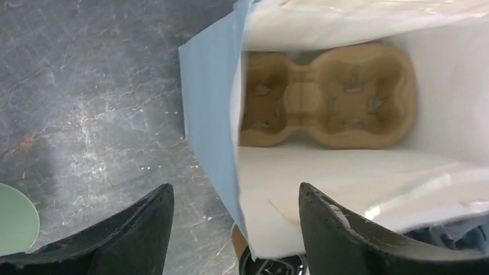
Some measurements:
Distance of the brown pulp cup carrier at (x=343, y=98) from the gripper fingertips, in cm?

I'd put it at 14.6 cm.

